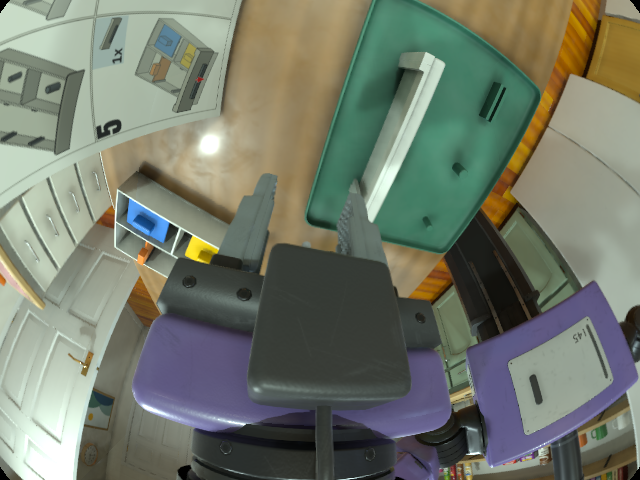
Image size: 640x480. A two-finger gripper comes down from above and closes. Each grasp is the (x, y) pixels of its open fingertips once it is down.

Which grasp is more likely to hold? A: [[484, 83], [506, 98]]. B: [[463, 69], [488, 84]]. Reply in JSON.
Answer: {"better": "A", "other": "misses"}

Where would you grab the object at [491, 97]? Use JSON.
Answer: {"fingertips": [[479, 126], [498, 73]]}

